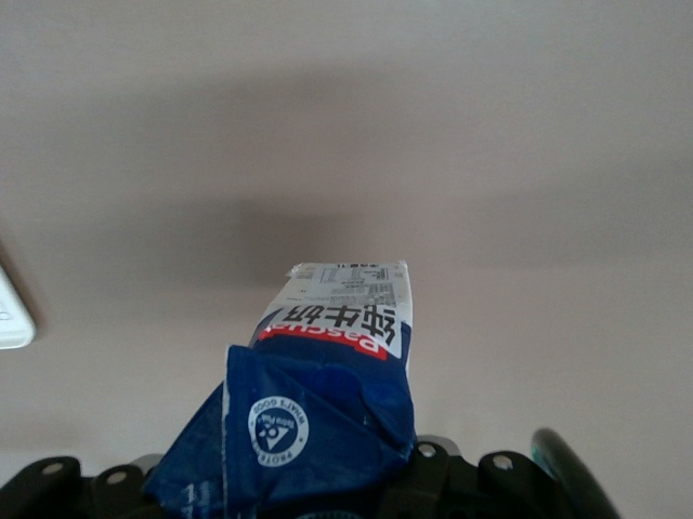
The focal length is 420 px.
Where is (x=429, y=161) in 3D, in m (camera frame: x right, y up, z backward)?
(0.077, 0.096, -0.404)

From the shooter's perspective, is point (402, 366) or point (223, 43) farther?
point (223, 43)

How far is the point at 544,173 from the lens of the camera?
40.4cm

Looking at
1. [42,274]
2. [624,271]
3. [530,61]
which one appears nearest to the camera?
[530,61]

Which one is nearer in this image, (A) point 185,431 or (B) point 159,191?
(A) point 185,431

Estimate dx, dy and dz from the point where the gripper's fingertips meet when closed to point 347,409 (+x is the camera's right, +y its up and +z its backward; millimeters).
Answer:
(10, 23, 60)

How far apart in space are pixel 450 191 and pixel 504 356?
0.226 m

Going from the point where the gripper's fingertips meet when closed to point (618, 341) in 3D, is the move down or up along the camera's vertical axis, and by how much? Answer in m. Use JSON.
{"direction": "down", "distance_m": 0.035}

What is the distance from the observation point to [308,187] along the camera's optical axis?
16.63 inches

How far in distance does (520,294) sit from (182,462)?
0.437 m

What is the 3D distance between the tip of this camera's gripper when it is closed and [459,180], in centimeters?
30.8

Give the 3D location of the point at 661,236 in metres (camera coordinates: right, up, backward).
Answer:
(0.322, 0.026, -0.428)

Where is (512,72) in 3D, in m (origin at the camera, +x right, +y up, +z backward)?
(0.143, 0.165, -0.364)

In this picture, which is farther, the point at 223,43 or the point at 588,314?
the point at 588,314

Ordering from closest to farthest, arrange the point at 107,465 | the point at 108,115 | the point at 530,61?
the point at 530,61 < the point at 108,115 < the point at 107,465

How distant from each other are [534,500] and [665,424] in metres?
0.620

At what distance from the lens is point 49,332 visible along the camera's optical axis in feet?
1.738

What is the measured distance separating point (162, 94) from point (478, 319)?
406 mm

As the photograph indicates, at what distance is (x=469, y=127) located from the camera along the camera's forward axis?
1.270 ft

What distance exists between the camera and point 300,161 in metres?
0.410

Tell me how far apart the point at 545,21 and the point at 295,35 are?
21.0 cm

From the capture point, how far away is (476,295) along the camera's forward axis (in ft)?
1.551

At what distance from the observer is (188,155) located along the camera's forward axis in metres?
0.413

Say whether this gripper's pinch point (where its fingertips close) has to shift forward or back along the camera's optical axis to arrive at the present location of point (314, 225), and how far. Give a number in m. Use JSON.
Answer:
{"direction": "forward", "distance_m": 0.278}

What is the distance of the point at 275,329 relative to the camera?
0.436 ft

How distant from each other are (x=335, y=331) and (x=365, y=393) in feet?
0.099

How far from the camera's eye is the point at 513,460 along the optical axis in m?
0.107
